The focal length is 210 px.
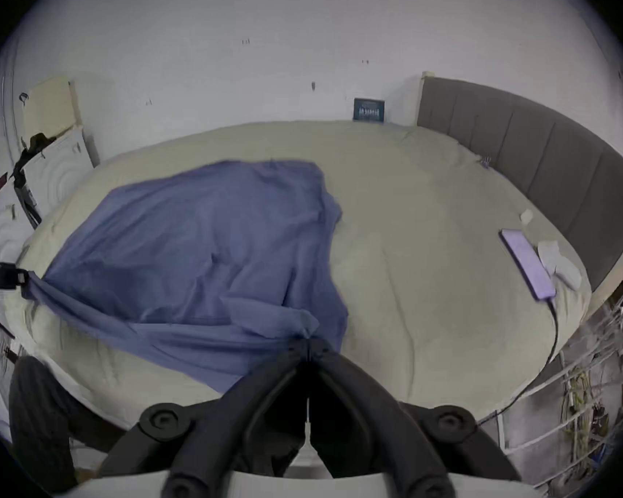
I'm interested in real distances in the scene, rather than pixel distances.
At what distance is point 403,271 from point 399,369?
4.92 inches

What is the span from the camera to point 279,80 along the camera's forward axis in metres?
0.82

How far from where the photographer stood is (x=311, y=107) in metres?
0.94

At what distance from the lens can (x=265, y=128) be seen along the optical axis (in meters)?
0.80

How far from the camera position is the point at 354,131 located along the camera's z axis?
0.72 meters

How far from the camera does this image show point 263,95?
34.44 inches

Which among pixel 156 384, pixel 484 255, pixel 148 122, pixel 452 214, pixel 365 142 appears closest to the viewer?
pixel 156 384

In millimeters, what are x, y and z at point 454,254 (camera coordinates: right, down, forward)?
(220, 10, 270)

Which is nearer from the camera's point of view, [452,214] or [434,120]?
[452,214]

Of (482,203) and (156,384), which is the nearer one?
(156,384)

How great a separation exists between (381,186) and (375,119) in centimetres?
88.6

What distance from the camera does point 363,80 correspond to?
2.745ft

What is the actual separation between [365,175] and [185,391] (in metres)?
0.47

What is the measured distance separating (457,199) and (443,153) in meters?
0.28

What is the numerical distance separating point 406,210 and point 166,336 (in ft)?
1.26

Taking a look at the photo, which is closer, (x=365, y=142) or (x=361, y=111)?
(x=365, y=142)

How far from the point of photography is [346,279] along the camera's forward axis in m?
0.25

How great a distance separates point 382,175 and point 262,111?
87.9 centimetres

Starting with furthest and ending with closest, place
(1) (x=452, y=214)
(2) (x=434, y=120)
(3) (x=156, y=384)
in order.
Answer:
1. (2) (x=434, y=120)
2. (1) (x=452, y=214)
3. (3) (x=156, y=384)

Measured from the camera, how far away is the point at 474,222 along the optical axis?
0.32m

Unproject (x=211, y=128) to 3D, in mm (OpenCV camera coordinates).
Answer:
(-568, -683, 960)

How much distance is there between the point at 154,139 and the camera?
3.052 ft

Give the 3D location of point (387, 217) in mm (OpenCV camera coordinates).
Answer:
(126, -52, 327)
